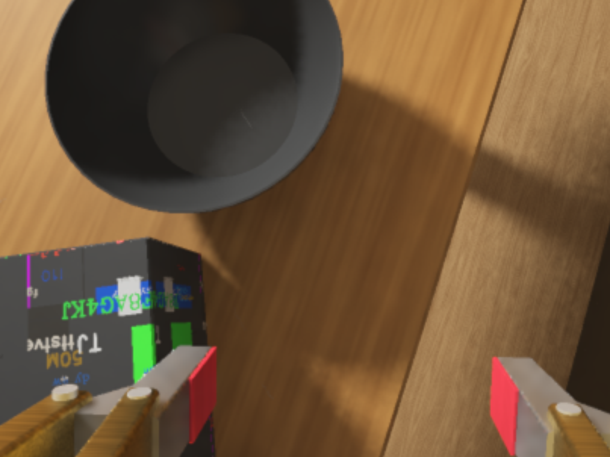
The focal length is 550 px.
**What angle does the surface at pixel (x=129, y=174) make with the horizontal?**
59 deg

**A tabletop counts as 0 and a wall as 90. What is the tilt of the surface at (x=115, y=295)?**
0 deg

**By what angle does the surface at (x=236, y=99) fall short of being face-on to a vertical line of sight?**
0 deg

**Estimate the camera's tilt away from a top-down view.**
12 deg

